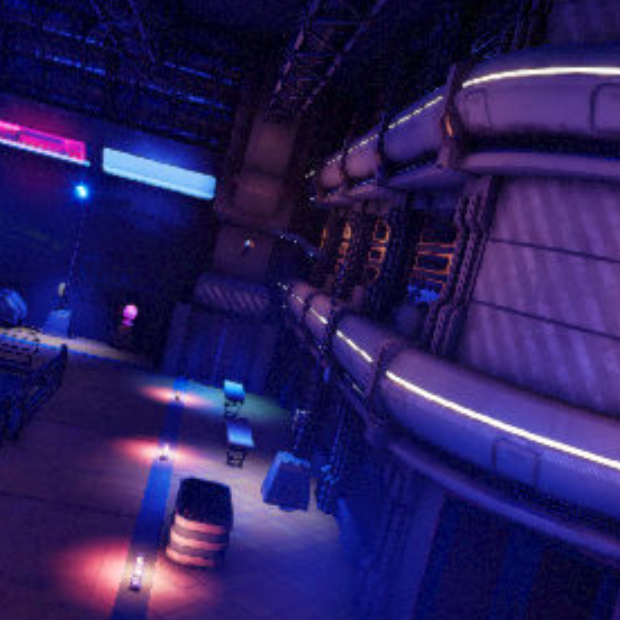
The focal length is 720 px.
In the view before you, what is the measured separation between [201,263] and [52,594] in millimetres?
21162

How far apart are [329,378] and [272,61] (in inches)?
529

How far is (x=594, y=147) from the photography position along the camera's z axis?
9.38 meters

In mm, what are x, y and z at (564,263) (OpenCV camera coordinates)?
(3582, -638, 9941)

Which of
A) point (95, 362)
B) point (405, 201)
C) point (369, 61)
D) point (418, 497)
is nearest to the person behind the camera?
point (418, 497)

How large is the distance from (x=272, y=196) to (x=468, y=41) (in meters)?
12.5

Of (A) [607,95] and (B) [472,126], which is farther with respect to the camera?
(B) [472,126]

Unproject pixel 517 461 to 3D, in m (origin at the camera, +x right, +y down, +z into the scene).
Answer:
(2.70, 1.97, 9.18)

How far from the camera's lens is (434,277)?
14.2 metres

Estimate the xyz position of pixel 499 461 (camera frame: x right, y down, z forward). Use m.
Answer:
(2.52, 2.01, 9.37)

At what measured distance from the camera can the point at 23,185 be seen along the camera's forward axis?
29679mm

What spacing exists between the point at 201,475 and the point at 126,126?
16767 millimetres

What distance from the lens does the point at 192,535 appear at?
40.8 ft

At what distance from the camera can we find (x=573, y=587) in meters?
10.2

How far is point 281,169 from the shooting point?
26.9 metres

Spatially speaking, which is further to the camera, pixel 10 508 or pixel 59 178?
pixel 59 178

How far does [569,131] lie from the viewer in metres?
9.51

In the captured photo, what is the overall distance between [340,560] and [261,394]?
13942 millimetres

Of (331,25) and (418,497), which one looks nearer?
(418,497)

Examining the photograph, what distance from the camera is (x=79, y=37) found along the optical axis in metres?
26.6

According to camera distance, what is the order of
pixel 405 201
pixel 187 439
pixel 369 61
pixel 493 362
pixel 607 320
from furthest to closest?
1. pixel 369 61
2. pixel 187 439
3. pixel 405 201
4. pixel 493 362
5. pixel 607 320

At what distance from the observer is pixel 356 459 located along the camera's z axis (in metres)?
16.5

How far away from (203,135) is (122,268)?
21.3ft
